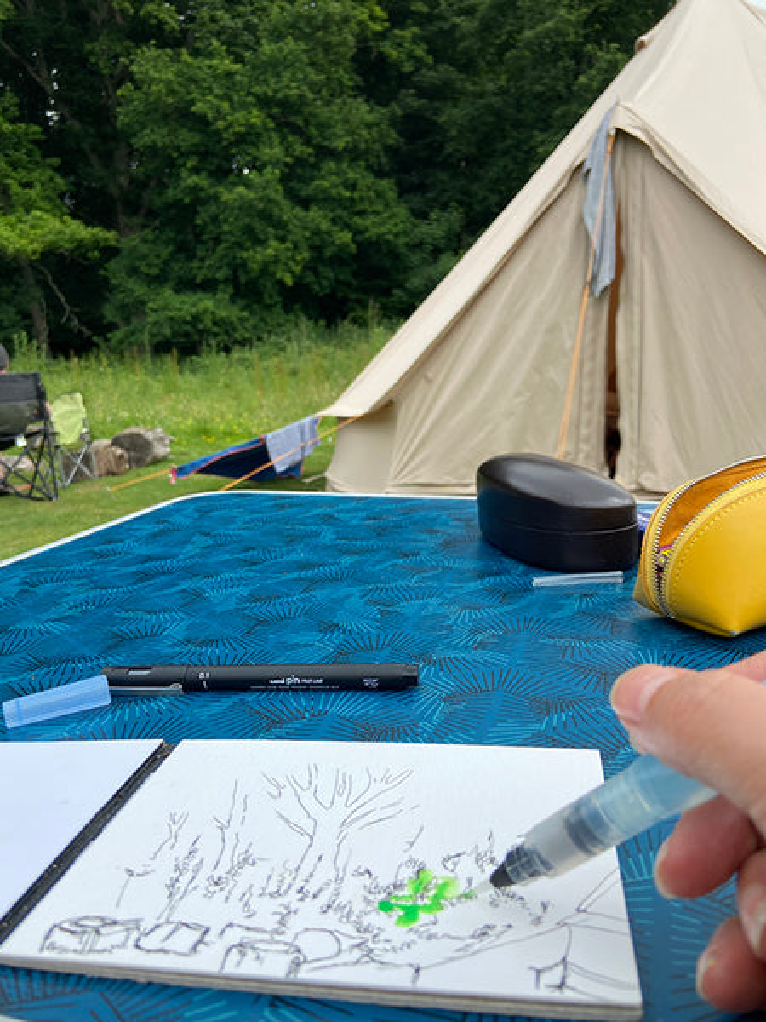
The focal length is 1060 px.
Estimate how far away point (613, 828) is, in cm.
26.2
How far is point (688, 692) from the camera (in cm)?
24.5
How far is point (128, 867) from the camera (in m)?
0.298
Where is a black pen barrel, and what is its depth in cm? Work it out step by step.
Location: (264, 677)
Endpoints: (108, 677), (414, 677)
Apparent size = 414 - 108 = 306 px
Actual size ≈ 11.5 cm
Depth = focal length · actual size / apparent size = 1060 · 11.5 / 306 = 39.8 cm
